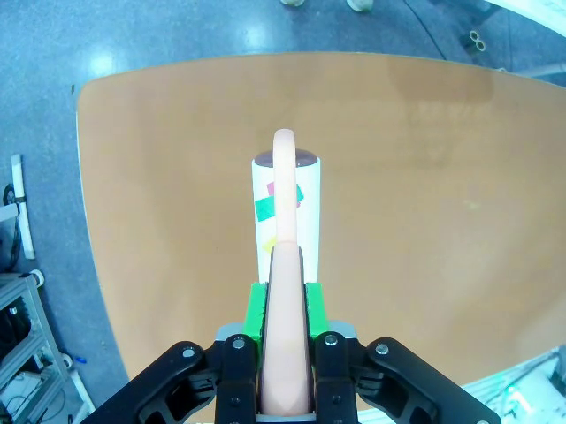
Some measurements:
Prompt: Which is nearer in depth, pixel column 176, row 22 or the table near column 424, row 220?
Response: the table near column 424, row 220

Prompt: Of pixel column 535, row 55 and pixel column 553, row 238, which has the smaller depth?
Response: pixel column 553, row 238

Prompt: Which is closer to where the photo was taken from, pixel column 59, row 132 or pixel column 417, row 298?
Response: pixel column 417, row 298

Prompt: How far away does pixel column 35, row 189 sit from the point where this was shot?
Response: 115.7 cm

